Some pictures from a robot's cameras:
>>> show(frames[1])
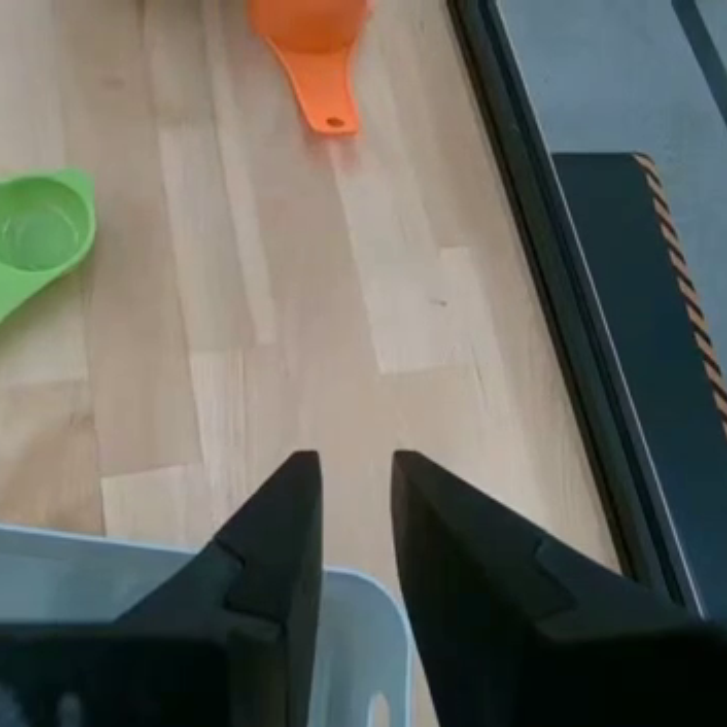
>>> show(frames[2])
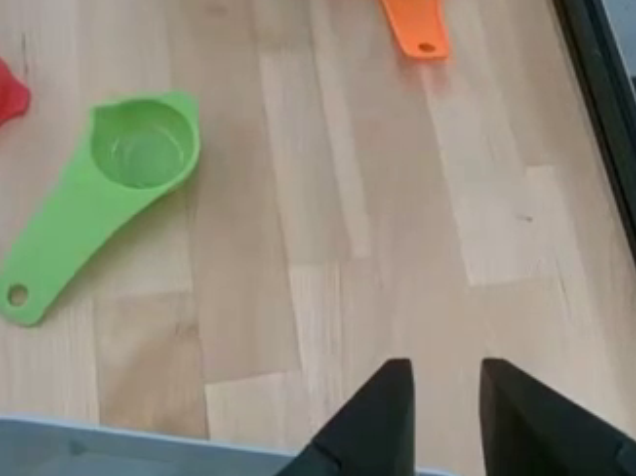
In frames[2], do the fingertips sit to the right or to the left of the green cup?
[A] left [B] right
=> B
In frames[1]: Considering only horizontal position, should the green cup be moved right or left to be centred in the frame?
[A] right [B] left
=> A
